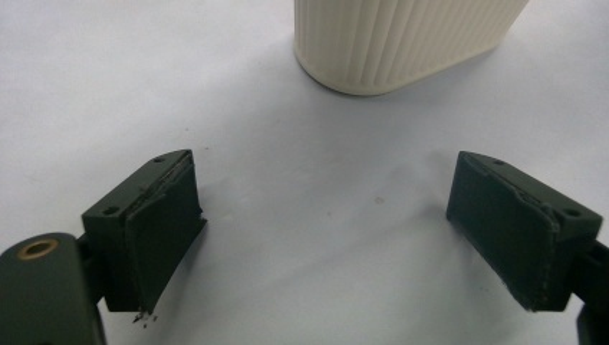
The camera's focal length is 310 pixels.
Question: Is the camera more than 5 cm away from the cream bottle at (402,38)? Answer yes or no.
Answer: Yes.

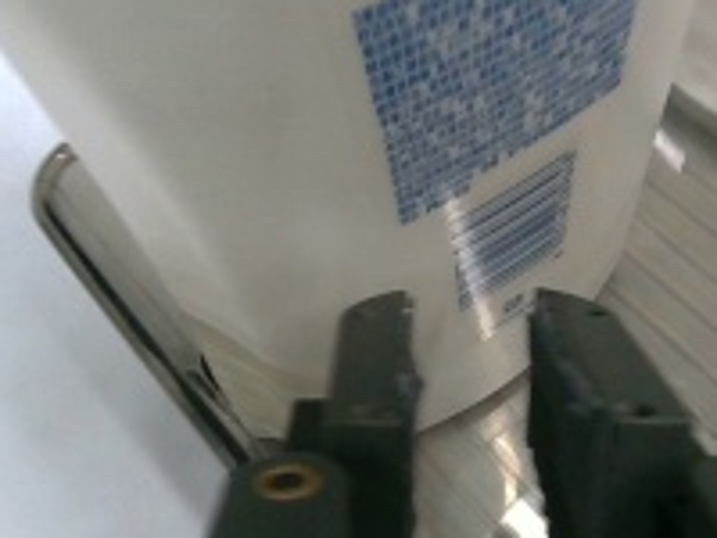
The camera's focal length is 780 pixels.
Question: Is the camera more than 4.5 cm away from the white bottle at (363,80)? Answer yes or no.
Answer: Yes.

